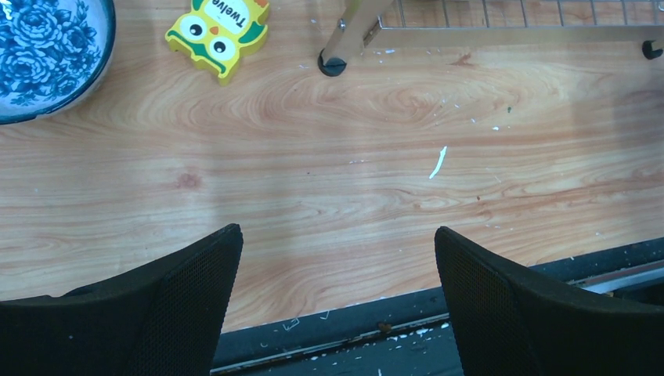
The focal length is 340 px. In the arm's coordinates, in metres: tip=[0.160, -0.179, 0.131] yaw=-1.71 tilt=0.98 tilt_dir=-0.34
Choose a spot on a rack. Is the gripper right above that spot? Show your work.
Rack: at (515, 29)
Spot straight below the gripper: (293, 226)
Gap right in the image ~ 0.149 m
Gap up in the image ~ 0.149 m
Image right, in the arm's axes = (cos(yaw), sin(yaw)) = (cos(-1.71), sin(-1.71)) = (-0.139, -0.990)
Image up, in the arm's axes = (-sin(yaw), cos(yaw)) = (0.990, -0.139)
Move = gap right * image right + gap up * image up = 0.149 * (-0.139, -0.990) + 0.149 * (0.990, -0.139) = (0.127, -0.168) m
Goal = tip + move = (0.160, -0.179) + (0.127, -0.168) = (0.287, -0.347) m
Distance to move = sqrt(0.127**2 + (-0.168)**2) = 0.211 m
Lined up (within 0.02 m)? 0.211 >= 0.02, so no
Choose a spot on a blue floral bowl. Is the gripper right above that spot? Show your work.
Blue floral bowl: at (56, 31)
Spot straight below the gripper: (293, 226)
Gap right in the image ~ -0.161 m
Gap up in the image ~ 0.125 m
Image right, in the arm's axes = (cos(yaw), sin(yaw)) = (cos(-1.71), sin(-1.71)) = (-0.139, -0.990)
Image up, in the arm's axes = (-sin(yaw), cos(yaw)) = (0.990, -0.139)
Move = gap right * image right + gap up * image up = -0.161 * (-0.139, -0.990) + 0.125 * (0.990, -0.139) = (0.146, 0.142) m
Goal = tip + move = (0.160, -0.179) + (0.146, 0.142) = (0.306, -0.037) m
Distance to move = sqrt(0.146**2 + 0.142**2) = 0.204 m
Lined up (within 0.02 m)? 0.204 >= 0.02, so no
